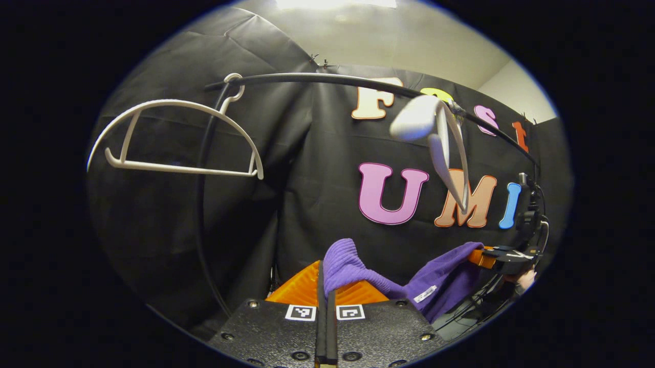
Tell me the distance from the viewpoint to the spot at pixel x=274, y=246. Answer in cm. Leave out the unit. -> 68.1
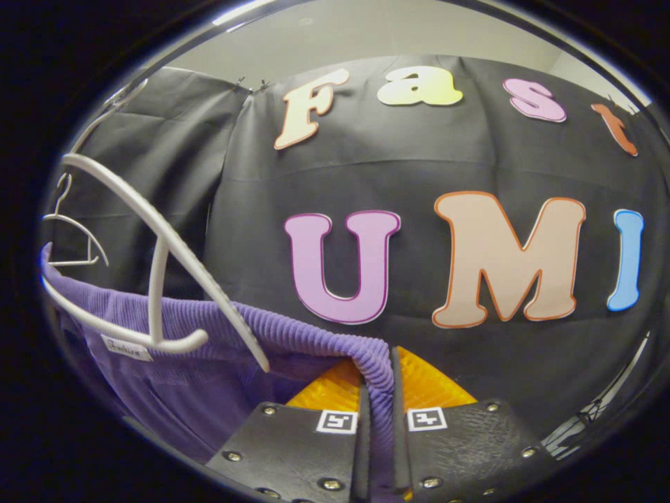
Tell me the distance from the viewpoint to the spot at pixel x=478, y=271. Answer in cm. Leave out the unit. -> 33.8
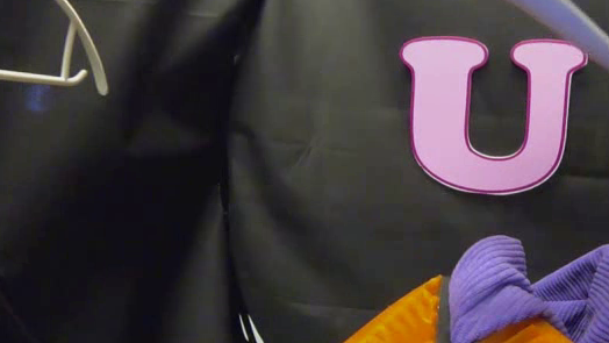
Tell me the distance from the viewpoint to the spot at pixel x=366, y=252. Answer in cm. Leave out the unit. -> 64.6
